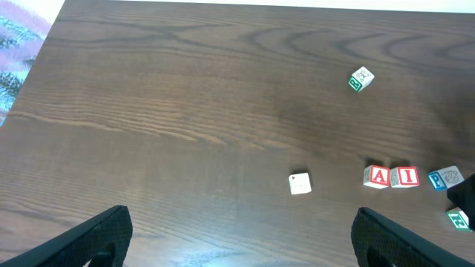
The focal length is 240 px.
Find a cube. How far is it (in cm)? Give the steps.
Position in the image: (376, 173)
Opposite edges: (376, 165), (376, 188)
Size in pixels = 188 − 165 = 23 px
True size ≈ 3.7 cm
Distance from the camera = focal length × true size ÷ size in pixels = 240 × 3.7 ÷ 23 = 38.6 cm
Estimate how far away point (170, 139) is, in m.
0.482
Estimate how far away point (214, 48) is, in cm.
54.3
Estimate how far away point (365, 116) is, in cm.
45.5
